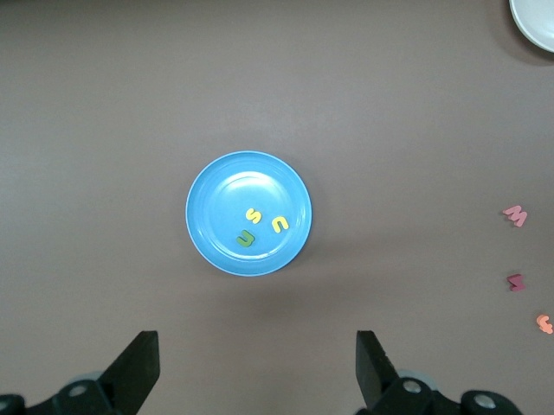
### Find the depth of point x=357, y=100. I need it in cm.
approx. 52.7 cm

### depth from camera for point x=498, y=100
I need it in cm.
approx. 52.0 cm

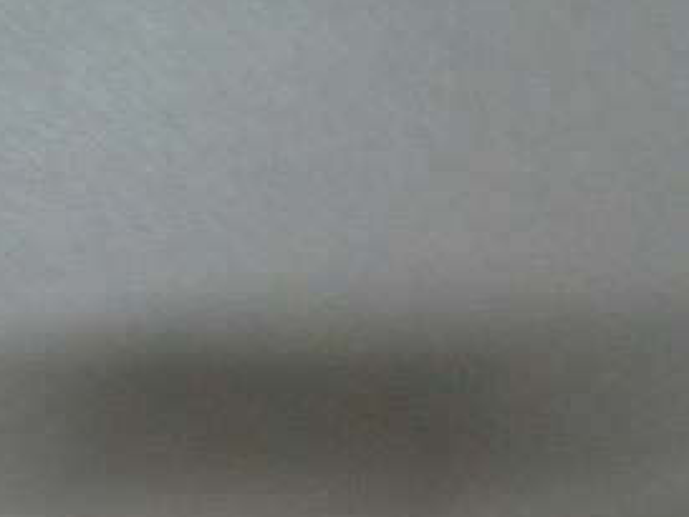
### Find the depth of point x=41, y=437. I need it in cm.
approx. 15.7 cm

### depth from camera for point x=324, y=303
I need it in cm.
approx. 16.3 cm

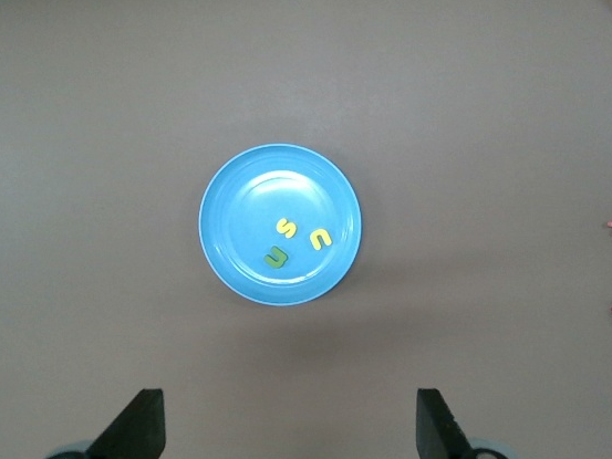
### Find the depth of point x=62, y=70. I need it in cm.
approx. 54.6 cm

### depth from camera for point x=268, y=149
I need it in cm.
approx. 52.2 cm

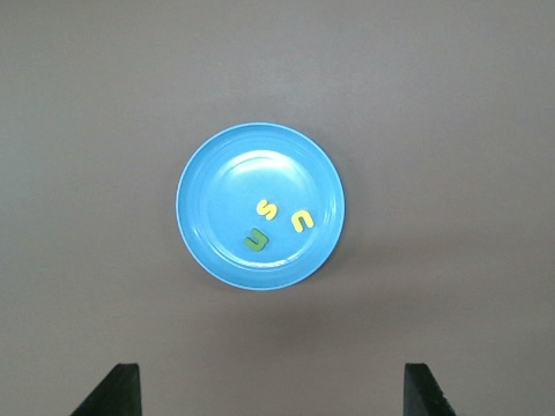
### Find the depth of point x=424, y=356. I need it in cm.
approx. 55.2 cm

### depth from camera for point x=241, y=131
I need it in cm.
approx. 52.6 cm

